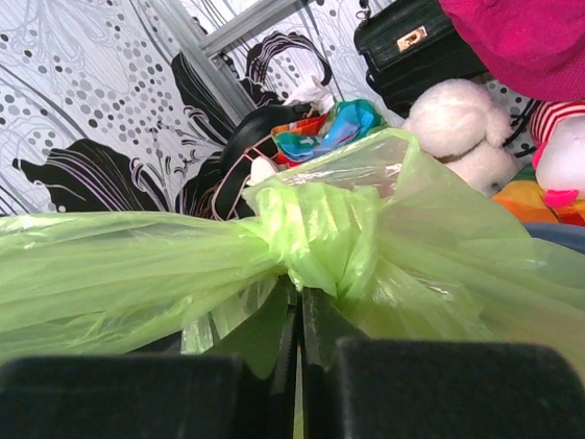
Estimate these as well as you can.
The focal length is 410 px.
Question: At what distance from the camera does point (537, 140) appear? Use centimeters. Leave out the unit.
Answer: 60.0

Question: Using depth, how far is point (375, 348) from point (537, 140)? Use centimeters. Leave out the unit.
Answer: 68.4

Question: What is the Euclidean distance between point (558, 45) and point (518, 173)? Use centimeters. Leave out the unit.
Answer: 23.4

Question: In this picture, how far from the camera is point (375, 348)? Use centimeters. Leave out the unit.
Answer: 3.4

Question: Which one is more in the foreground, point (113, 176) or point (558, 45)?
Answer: point (558, 45)

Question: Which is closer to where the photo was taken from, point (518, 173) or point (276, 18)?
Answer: point (518, 173)

